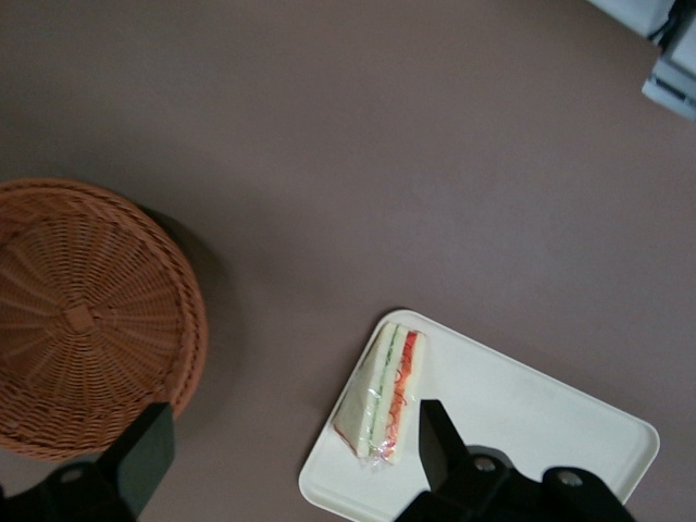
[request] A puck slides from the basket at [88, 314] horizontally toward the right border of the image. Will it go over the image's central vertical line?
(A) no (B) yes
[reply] B
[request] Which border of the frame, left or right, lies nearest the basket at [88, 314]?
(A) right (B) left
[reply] B
